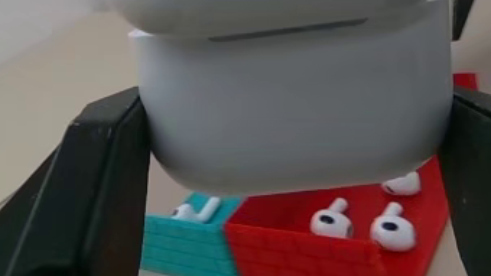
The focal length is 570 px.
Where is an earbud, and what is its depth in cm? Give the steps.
Position in the image: (392, 231)
Edge pixels: (378, 215), (413, 246)
Apparent size = sqrt((413 - 378)^2 + (246 - 215)^2) = 47 px
Real size: about 1.8 cm
Distance = focal length * real size / apparent size = 570 * 1.8 / 47 = 21.8 cm
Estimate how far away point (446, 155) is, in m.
0.090
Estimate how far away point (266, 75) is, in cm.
8.3
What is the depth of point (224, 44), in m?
0.082
